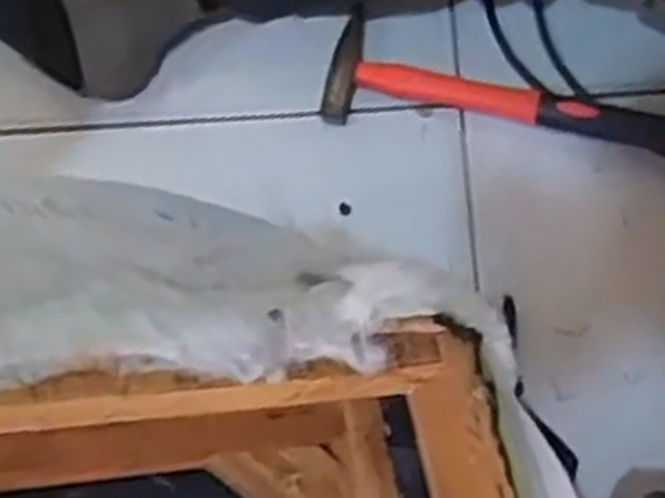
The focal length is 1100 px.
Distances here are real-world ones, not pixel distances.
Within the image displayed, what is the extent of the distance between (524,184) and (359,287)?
242mm

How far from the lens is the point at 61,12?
0.672 meters

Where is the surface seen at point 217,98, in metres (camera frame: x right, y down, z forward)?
(-0.075, -0.098, 0.725)

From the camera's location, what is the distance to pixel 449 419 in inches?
19.64

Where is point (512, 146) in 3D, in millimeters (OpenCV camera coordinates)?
(115, -65, 695)

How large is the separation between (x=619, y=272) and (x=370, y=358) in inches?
9.76

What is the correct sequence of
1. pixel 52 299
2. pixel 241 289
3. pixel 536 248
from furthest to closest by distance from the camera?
pixel 536 248, pixel 241 289, pixel 52 299

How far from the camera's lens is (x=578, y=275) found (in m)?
0.672

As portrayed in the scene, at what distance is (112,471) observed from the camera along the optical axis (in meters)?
0.525

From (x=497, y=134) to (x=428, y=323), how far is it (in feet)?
0.753

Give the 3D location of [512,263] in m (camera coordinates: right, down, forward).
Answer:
(0.112, 0.009, 0.677)

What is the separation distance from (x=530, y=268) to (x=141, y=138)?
0.258m

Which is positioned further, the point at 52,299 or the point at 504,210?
the point at 504,210

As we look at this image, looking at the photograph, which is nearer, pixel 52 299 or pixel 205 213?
pixel 52 299

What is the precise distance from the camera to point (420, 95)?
27.74 inches

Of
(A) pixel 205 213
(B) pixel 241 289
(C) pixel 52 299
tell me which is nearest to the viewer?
(C) pixel 52 299

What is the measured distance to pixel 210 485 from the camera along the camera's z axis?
21.47 inches

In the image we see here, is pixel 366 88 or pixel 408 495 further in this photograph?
pixel 366 88

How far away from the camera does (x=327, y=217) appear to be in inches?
27.08

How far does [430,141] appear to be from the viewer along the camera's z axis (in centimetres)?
70.2

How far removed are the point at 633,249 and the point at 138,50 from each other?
12.99 inches

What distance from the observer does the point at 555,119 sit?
68.4 centimetres

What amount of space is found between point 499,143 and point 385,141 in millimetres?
72
